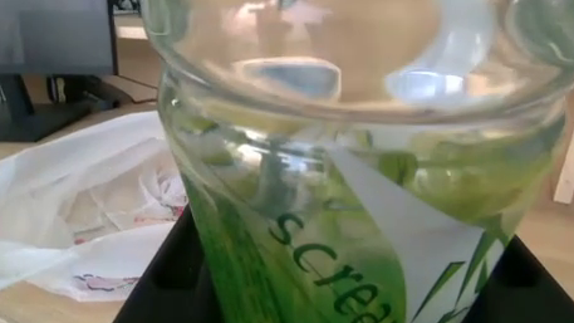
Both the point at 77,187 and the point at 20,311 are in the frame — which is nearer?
the point at 20,311

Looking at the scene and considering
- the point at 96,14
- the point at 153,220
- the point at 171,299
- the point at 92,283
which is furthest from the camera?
the point at 96,14

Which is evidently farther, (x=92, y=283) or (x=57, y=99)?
(x=57, y=99)

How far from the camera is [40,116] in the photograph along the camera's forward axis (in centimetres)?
80.4

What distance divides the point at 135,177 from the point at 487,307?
1.670ft

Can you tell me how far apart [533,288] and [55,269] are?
0.34m

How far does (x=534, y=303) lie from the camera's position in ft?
0.23

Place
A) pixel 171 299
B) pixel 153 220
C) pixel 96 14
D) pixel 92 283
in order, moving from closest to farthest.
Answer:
pixel 171 299 < pixel 92 283 < pixel 153 220 < pixel 96 14

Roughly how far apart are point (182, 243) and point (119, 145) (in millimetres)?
450

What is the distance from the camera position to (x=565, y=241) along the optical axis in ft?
1.26

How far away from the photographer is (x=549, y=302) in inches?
2.81

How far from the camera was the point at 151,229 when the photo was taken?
34.3 cm

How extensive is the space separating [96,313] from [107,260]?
4.6 centimetres

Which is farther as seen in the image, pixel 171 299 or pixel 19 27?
pixel 19 27

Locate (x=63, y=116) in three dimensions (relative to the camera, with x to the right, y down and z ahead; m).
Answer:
(-0.423, -0.085, 0.794)

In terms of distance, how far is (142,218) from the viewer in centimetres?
46.3

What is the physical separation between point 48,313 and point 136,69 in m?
0.59

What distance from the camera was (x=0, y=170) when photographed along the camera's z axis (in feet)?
1.31

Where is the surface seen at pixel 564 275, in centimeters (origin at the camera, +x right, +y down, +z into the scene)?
(24.4, 10.0, 34.4)

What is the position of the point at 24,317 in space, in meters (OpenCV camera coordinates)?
(-0.216, 0.128, 0.337)

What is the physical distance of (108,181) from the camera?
0.52 metres

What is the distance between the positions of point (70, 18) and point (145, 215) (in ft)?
1.38

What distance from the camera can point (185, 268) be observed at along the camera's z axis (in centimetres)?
8.7
